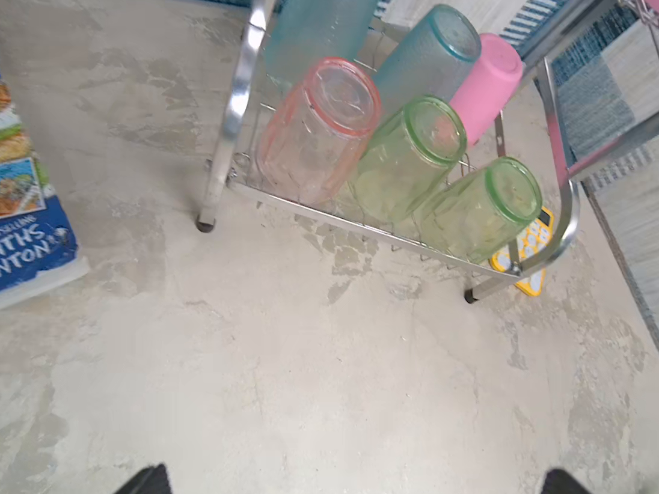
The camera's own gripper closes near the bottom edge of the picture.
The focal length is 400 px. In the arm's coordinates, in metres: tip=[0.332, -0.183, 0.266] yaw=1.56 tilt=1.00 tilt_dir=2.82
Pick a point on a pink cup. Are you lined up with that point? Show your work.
Pink cup: at (486, 90)
Where the gripper would land if it went straight down: (197, 483)
Gap right in the image ≈ 0.205 m
Gap up in the image ≈ 0.328 m
Image right, in the arm's axes = (cos(yaw), sin(yaw)) = (cos(1.56), sin(1.56)) = (0.011, 1.000)
Image up, in the arm's axes = (-sin(yaw), cos(yaw)) = (-1.000, 0.011)
Move = gap right · image right + gap up · image up = 0.205 · (0.011, 1.000) + 0.328 · (-1.000, 0.011) = (-0.326, 0.209) m
Target = tip + move = (0.332, -0.183) + (-0.326, 0.209) = (0.006, 0.026) m
Length of the move = √((-0.326)² + 0.209²) = 0.387 m
Lined up (within 0.02 m)? 0.387 ≥ 0.02, so no
